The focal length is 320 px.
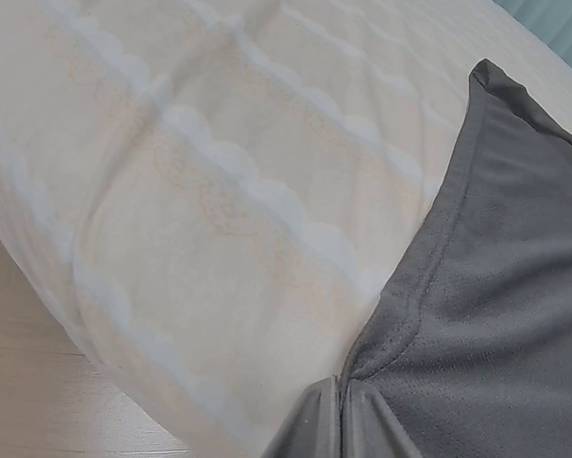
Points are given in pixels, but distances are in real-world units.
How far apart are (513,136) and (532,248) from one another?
0.435 feet

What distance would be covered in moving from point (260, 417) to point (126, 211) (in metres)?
0.09

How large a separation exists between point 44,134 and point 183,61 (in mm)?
80

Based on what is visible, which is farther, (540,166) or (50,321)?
(50,321)

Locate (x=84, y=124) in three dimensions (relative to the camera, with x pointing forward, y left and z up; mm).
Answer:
(130, 91, 45)

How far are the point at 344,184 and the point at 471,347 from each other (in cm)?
9.2

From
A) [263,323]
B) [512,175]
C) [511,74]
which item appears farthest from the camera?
[511,74]

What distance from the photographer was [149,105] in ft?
0.46

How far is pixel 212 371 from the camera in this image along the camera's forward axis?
0.11m

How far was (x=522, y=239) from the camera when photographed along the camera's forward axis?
0.15 meters

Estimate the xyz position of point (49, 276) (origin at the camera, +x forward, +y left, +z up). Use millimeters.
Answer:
(144, 118, -24)

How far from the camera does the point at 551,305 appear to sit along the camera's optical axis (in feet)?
0.43

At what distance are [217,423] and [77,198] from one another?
101mm

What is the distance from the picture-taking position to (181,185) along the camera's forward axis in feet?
0.42

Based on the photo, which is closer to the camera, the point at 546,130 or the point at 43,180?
the point at 43,180

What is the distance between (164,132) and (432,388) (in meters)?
0.15

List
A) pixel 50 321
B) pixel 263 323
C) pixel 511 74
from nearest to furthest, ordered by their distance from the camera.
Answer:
pixel 263 323, pixel 511 74, pixel 50 321

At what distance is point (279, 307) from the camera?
0.11 m

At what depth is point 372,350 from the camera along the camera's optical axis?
0.345ft

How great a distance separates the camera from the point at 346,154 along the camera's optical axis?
0.16m

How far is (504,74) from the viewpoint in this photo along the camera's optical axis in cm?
26.5

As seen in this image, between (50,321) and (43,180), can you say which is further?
(50,321)

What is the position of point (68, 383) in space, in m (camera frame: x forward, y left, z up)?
(0.408, 0.325, -0.223)
